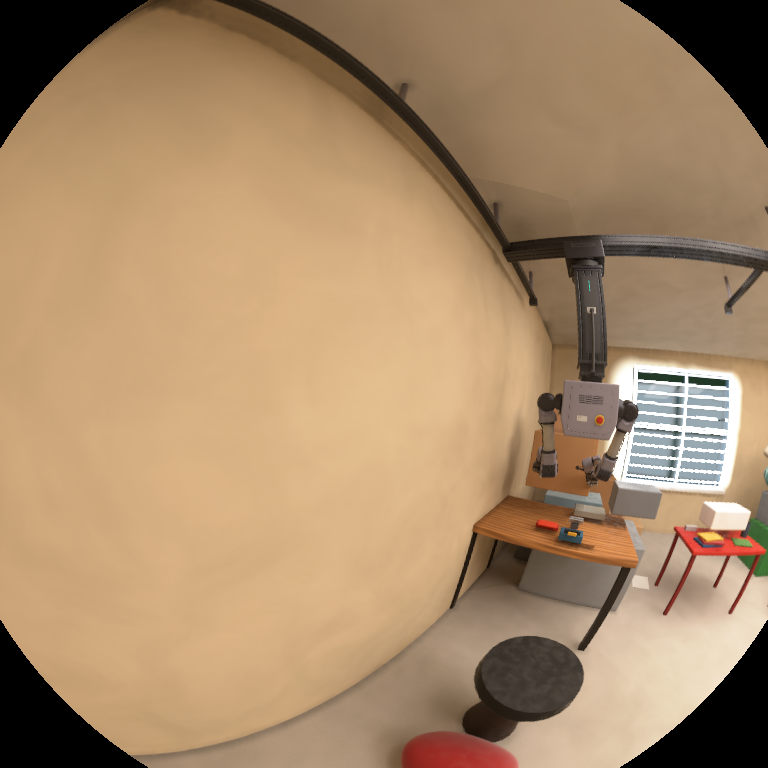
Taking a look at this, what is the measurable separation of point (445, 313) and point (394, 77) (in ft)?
3.34

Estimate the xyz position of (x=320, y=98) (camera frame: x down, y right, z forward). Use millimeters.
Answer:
(-845, -188, 465)

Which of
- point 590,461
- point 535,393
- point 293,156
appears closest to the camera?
point 293,156

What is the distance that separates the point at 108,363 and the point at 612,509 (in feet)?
8.01

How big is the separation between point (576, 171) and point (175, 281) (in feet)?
5.24

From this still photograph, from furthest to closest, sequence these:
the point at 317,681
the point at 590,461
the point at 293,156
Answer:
the point at 590,461 → the point at 317,681 → the point at 293,156

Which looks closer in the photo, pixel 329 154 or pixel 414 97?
pixel 329 154

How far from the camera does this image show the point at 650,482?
229.0 cm

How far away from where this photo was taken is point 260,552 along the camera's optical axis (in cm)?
48.7

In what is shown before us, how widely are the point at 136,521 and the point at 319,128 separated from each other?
3.276 feet

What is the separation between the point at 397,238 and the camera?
76.4 centimetres

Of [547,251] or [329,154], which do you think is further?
[547,251]

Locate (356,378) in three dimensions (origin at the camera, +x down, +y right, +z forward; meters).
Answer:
(-0.014, -0.069, 0.683)

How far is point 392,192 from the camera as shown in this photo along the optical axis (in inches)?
28.78

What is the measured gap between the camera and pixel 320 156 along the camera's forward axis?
0.52 metres

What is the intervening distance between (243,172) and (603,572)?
2.82m

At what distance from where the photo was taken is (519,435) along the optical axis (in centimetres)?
214.6

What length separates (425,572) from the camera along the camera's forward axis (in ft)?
3.54

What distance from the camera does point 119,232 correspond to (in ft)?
0.80

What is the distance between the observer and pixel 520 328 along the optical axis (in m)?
1.94

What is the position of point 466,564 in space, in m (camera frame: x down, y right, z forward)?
(1.204, 0.550, 1.476)

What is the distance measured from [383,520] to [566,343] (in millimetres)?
3980

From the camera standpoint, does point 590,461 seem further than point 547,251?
Yes
